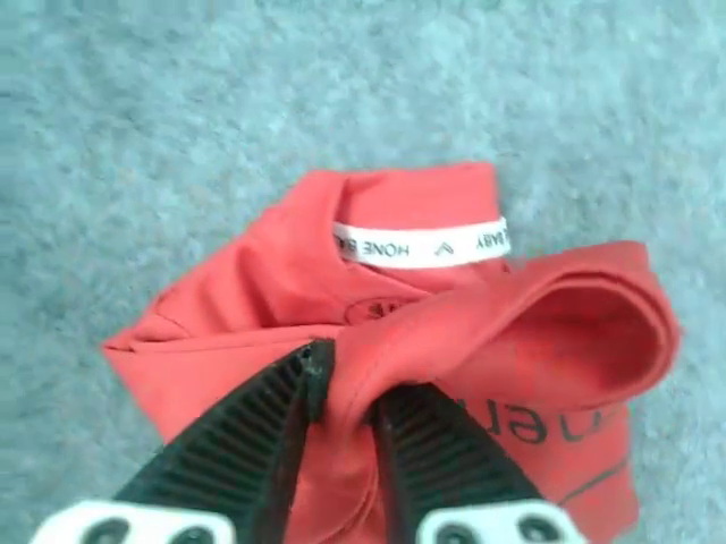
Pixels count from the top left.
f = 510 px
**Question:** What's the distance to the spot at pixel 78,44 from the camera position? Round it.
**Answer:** around 15 cm

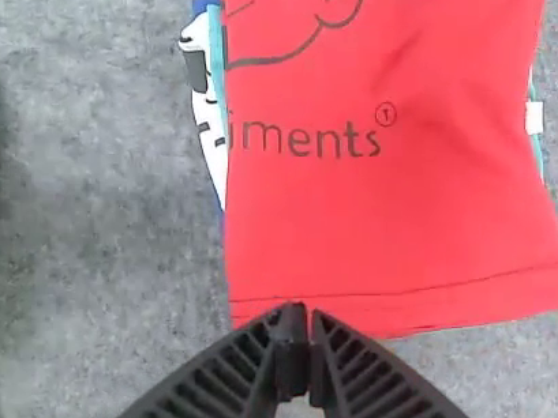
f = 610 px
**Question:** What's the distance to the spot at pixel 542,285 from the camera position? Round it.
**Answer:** around 25 cm

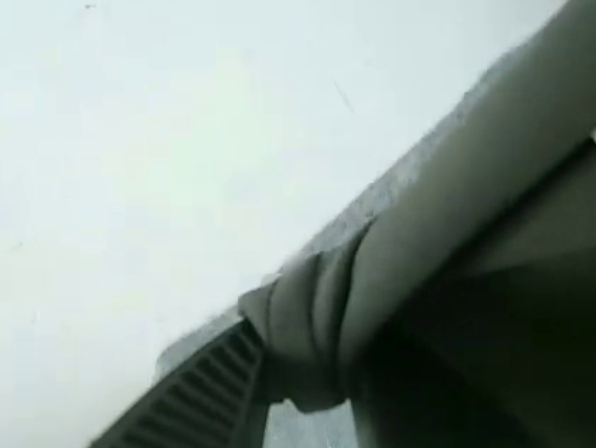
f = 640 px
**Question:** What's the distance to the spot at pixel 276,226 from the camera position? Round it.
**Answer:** around 40 cm

